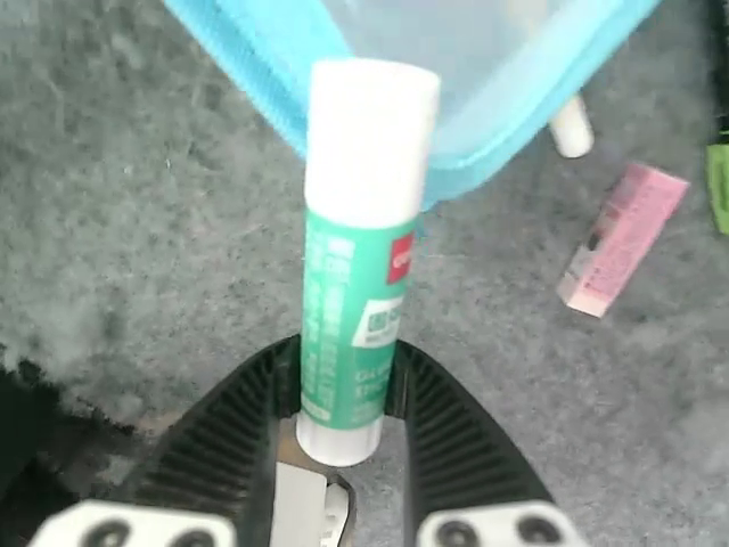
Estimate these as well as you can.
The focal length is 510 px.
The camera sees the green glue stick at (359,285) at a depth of 101 mm.
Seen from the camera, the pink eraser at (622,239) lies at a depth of 196 mm.
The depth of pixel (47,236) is 210 mm.
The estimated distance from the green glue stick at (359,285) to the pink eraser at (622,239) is 137 mm.
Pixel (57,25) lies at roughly 180 mm from the camera.
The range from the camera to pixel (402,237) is 98 mm.
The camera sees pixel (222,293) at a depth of 219 mm.
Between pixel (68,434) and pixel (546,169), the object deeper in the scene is pixel (68,434).
